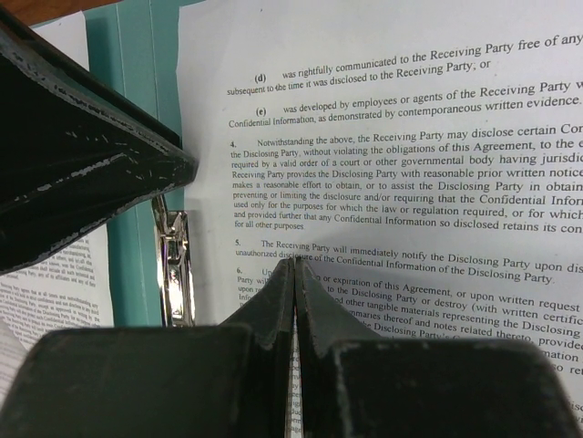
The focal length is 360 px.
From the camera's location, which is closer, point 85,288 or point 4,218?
point 4,218

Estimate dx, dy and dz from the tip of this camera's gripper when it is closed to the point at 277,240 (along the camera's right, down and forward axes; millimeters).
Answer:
(-8, -11, 4)

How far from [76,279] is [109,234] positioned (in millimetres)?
44

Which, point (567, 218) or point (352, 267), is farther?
point (352, 267)

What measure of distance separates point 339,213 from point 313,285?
3.8cm

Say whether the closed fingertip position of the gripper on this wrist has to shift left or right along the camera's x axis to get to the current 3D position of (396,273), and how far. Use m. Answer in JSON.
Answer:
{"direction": "right", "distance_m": 0.038}

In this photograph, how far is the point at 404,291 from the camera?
13.4 centimetres

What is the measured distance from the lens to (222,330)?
1.35 inches

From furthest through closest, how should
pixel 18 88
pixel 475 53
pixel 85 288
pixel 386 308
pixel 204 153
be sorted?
pixel 85 288 → pixel 204 153 → pixel 386 308 → pixel 475 53 → pixel 18 88

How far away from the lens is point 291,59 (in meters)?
0.139

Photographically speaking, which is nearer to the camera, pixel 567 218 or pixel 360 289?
pixel 567 218

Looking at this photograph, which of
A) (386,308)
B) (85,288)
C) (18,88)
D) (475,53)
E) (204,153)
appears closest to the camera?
(18,88)

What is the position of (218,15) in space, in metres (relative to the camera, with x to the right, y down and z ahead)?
(-0.034, -0.088, 0.150)

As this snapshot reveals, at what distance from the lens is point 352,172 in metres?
0.136

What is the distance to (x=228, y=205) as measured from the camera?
0.161 meters

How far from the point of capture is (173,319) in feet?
0.550

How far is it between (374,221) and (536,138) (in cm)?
5.8

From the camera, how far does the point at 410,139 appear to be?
4.96 inches

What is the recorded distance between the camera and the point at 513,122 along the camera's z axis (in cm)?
11.3

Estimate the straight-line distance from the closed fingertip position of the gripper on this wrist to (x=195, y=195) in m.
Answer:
0.059

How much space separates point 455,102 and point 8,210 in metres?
0.146

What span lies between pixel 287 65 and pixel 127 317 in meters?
0.159

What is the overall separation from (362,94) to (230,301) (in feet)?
0.351

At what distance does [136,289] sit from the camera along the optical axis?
0.194 metres

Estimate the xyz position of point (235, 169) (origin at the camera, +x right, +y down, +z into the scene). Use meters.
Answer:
(-0.028, -0.024, 0.157)

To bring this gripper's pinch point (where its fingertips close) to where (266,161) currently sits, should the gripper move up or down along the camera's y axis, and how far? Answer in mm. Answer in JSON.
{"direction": "up", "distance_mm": 44}

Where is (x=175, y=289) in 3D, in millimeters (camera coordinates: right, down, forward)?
(-57, 30, 166)
